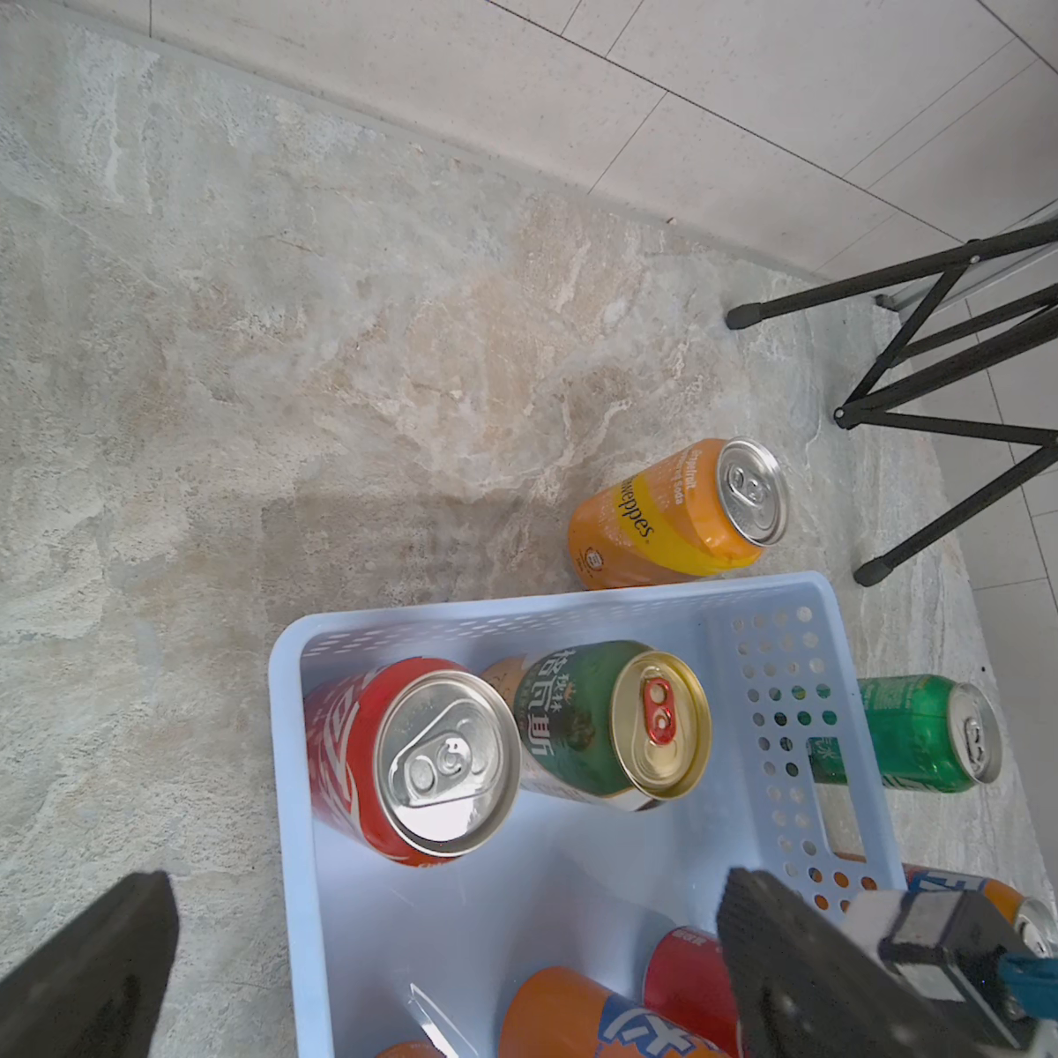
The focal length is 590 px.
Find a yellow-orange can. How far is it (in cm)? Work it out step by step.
Position in the image: (683, 523)
Opposite edges: (568, 542), (785, 488)
Size in the image = √((785 − 568)² + (542 − 488)²) = 224 px
Actual size ≈ 11.7 cm
Distance = focal length × actual size ÷ size in the image = 590 × 11.7 ÷ 224 = 30.8 cm
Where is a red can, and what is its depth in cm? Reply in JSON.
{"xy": [413, 743], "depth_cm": 18.4}
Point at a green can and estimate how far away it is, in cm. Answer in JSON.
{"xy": [607, 703], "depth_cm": 22.4}
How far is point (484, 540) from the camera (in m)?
0.347
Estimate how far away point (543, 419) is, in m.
0.387
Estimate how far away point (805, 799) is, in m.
0.364
